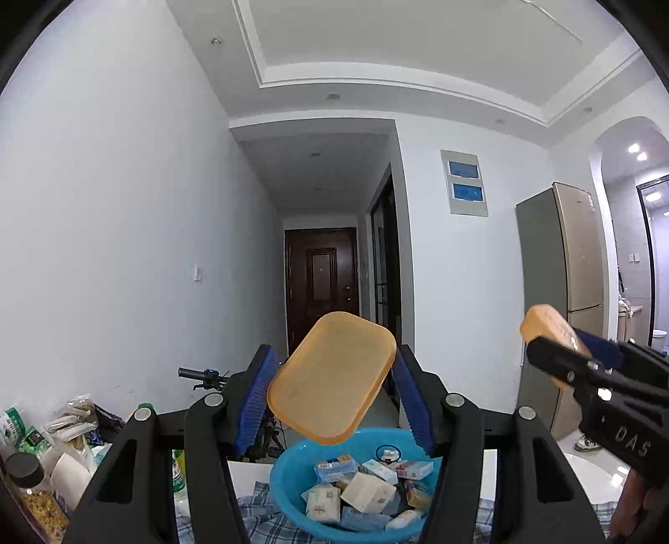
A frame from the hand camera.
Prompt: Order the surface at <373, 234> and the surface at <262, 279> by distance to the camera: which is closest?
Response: The surface at <262, 279>

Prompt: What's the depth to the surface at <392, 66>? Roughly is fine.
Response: Around 1.3m

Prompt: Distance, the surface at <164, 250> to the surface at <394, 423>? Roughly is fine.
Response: Around 2.1m

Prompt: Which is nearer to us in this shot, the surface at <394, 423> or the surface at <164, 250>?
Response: The surface at <164, 250>

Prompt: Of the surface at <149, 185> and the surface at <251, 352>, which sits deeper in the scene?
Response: The surface at <251, 352>

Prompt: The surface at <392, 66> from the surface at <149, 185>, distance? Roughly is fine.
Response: Around 1.6m

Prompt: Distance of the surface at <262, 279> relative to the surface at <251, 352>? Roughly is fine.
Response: Around 0.9m

